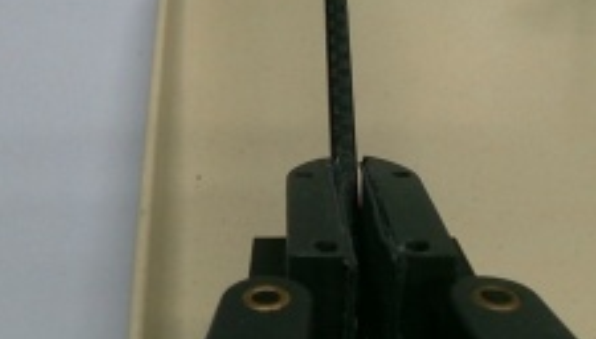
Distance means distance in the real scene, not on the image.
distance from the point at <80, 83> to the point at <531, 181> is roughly 5.4 inches
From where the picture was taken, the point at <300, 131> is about 6.6 inches away.
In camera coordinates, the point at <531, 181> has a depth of 6.5 inches.
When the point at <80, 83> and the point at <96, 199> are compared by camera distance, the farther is the point at <80, 83>.
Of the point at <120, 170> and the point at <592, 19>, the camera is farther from the point at <592, 19>.
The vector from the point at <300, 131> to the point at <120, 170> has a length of 2.0 inches.
